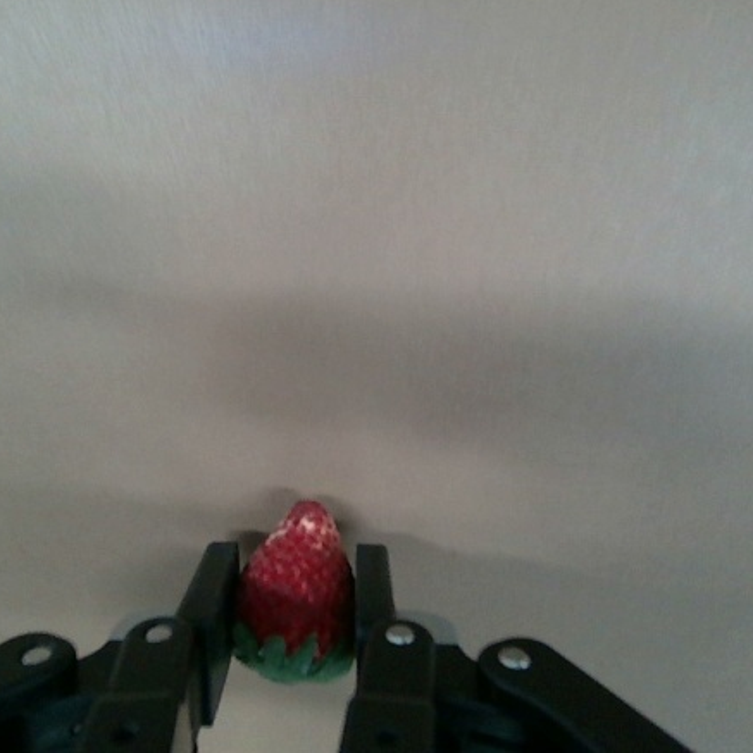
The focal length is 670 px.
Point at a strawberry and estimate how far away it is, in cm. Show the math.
Pixel: (297, 602)
Opposite edges: (293, 505), (293, 681)
Apparent span = 681 - 505 = 176 px
Physical span: about 3.7 cm
Depth = focal length * physical span / apparent span = 670 * 3.7 / 176 = 14.1 cm
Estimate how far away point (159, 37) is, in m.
0.141
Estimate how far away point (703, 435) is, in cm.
16.1
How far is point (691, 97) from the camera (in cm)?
14.4
